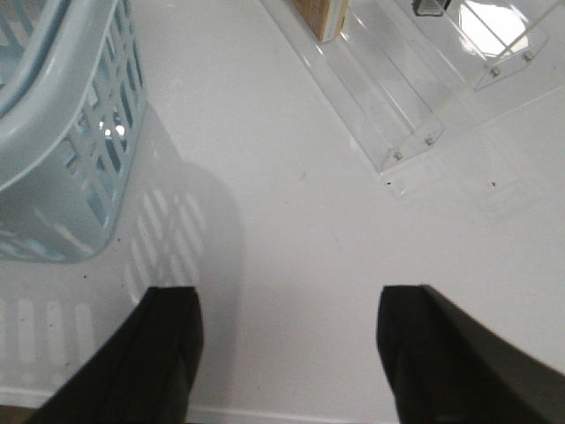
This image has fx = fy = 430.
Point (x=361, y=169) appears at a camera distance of 36.2 centimeters.
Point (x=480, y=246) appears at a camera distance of 33.9 centimeters.
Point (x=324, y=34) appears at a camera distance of 40.4 centimeters.
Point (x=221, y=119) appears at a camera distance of 37.4 centimeters.
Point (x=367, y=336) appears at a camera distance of 30.7 centimeters.
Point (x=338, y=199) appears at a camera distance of 35.0 centimeters.
